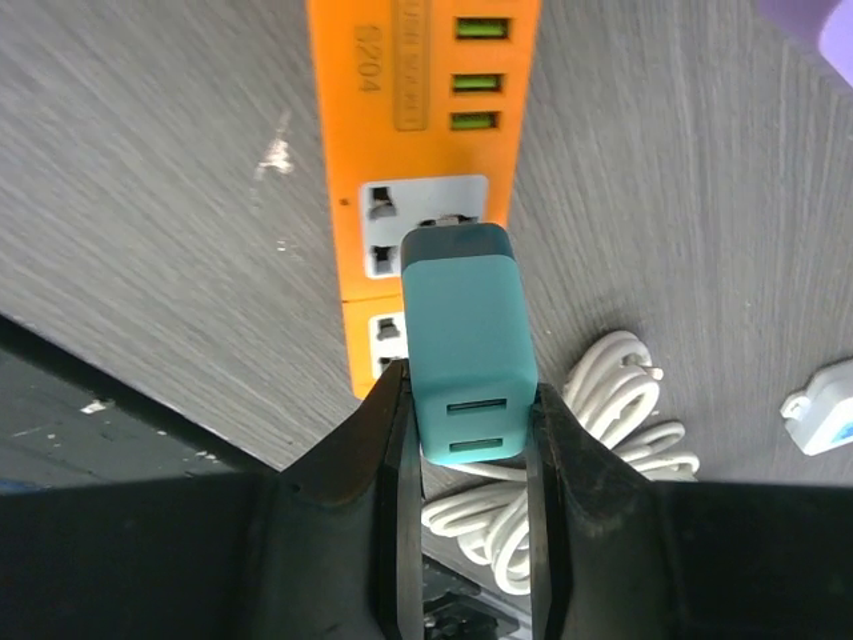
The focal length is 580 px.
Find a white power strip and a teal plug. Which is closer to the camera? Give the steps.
White power strip: at (832, 412), depth ≈ 38.2 cm
Teal plug: at (471, 356), depth ≈ 11.8 cm
Comparison: 11.8 < 38.2
Closer: teal plug
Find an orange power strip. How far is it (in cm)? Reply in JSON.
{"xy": [420, 63], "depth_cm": 12.5}
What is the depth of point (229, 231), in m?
0.18
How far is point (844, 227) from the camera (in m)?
0.27
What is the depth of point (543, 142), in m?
0.19
